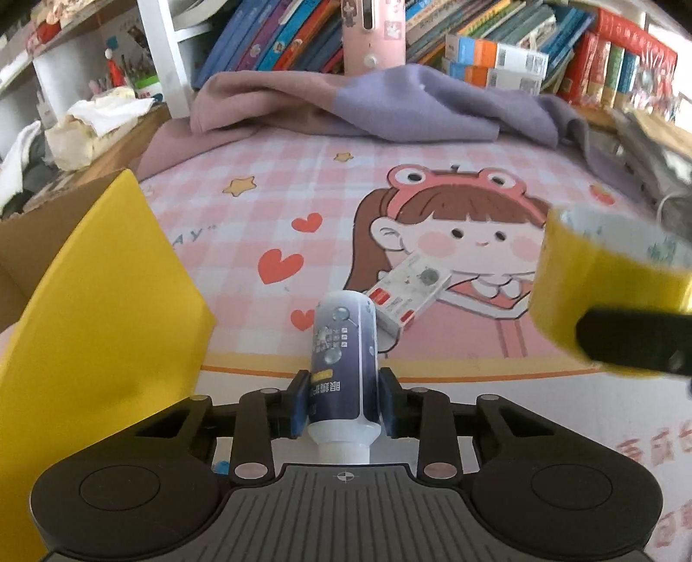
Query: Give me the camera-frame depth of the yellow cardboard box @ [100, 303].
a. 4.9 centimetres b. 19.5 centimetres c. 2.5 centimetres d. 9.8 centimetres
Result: d.
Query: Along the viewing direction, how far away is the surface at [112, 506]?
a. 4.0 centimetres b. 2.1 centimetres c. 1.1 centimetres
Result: a.
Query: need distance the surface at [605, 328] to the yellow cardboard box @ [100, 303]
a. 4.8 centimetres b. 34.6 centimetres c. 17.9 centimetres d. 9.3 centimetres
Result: c.
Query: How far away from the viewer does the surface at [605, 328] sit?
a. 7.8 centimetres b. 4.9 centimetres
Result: a.
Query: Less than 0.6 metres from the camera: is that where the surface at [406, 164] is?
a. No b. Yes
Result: b.
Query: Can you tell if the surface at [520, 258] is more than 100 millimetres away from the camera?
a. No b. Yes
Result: b.
